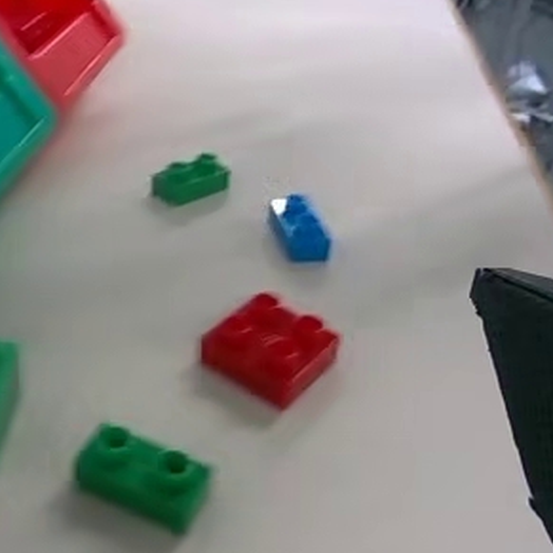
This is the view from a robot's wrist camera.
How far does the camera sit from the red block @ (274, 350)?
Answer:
22.8 centimetres
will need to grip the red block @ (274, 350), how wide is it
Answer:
3.4 centimetres
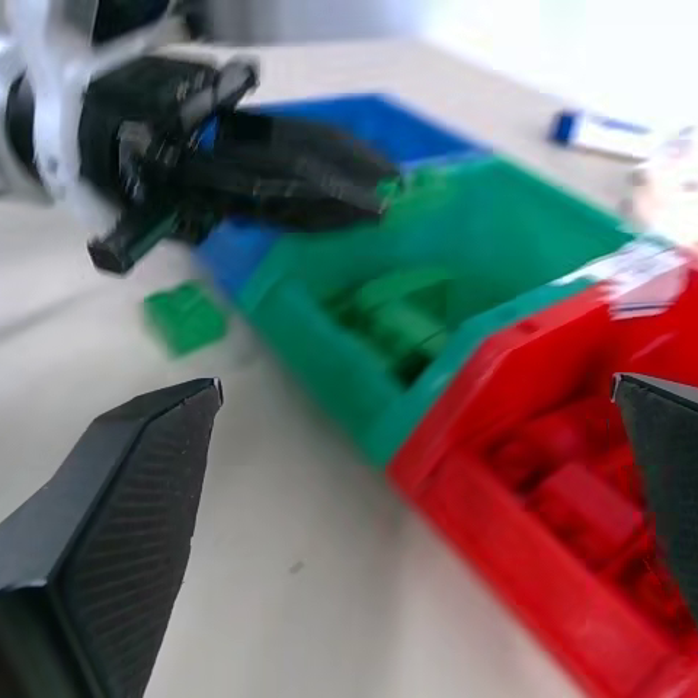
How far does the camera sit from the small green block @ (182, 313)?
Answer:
28.8 centimetres
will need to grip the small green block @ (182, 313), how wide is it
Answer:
3.4 centimetres
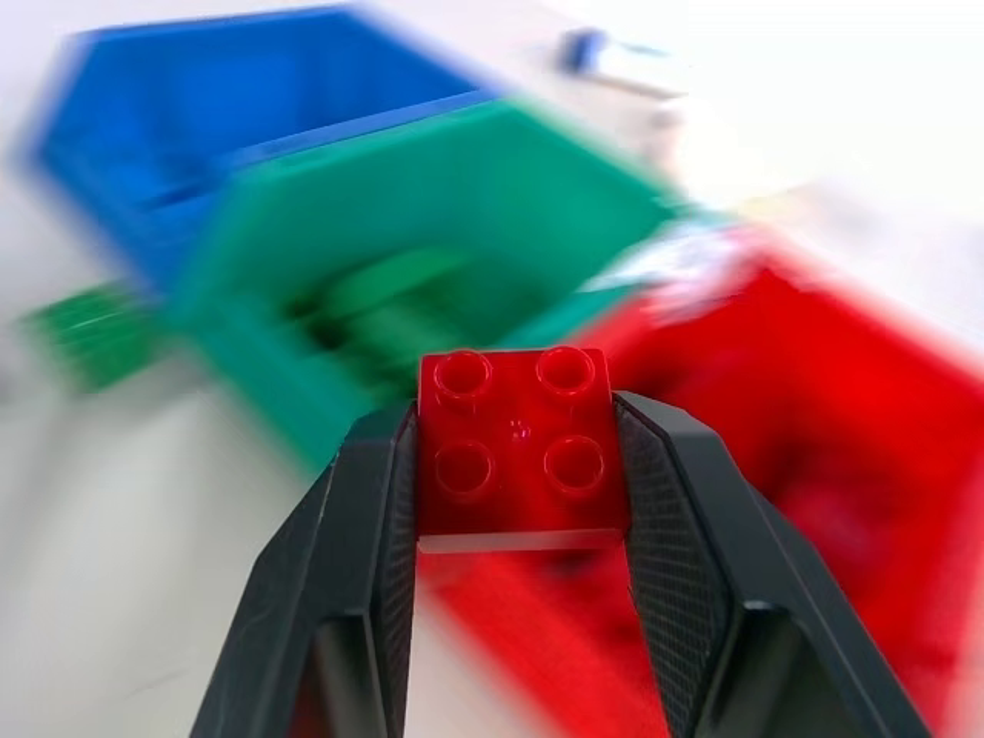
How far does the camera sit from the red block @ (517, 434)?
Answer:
9.1 centimetres
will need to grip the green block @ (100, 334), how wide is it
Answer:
3.6 centimetres
